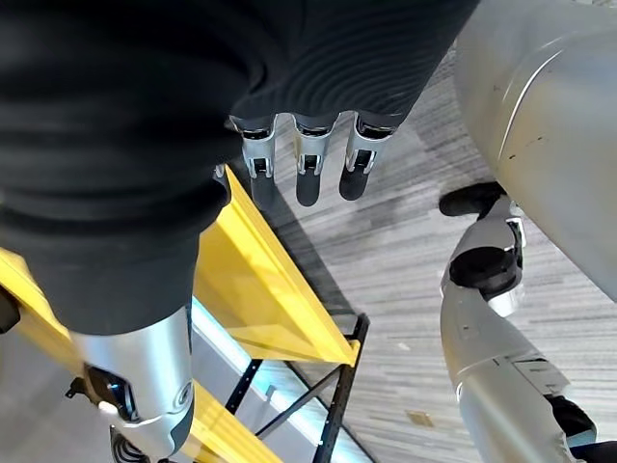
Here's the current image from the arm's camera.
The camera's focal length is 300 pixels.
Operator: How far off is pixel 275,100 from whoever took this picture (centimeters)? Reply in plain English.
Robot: Looks like 8.2cm.
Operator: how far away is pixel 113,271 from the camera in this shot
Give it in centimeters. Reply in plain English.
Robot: Estimated at 6.0cm.
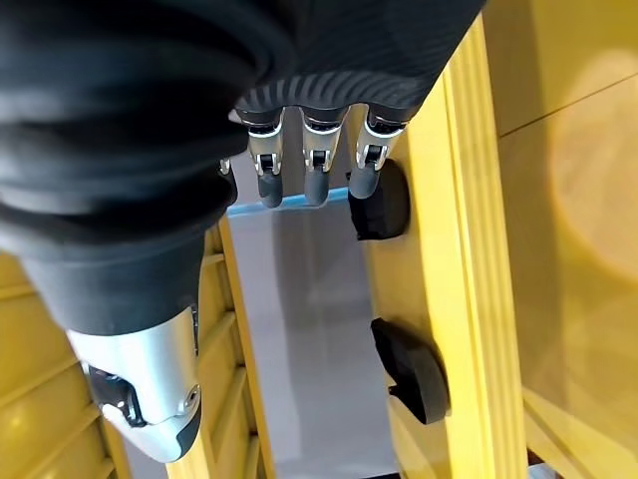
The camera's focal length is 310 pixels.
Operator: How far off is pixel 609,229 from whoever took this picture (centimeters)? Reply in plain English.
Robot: Looks like 49.2cm.
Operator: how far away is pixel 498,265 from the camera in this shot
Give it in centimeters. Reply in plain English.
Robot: Estimated at 28.9cm.
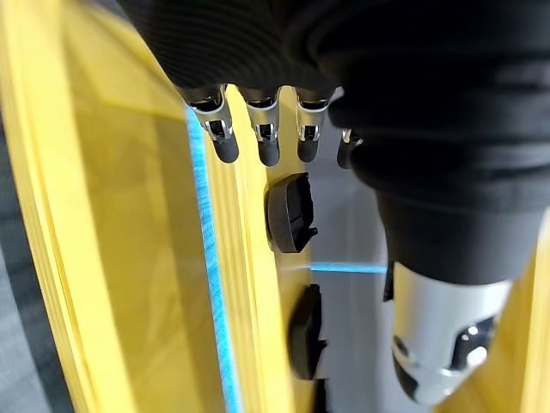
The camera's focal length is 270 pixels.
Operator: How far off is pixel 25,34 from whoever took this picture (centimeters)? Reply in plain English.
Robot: Looks like 33.6cm.
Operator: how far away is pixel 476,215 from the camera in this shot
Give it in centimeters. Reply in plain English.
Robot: Estimated at 5.1cm.
